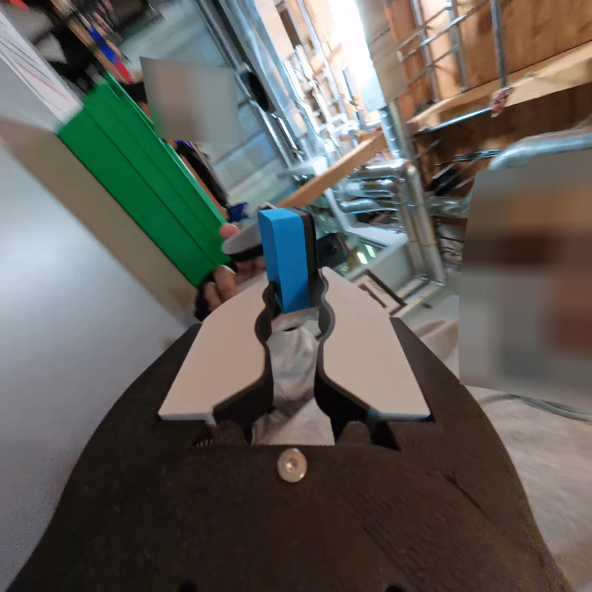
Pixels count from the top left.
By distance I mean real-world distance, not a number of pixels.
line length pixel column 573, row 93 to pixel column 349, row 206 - 2.6 meters
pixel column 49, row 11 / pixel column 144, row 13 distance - 2.0 meters
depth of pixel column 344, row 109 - 3.7 meters
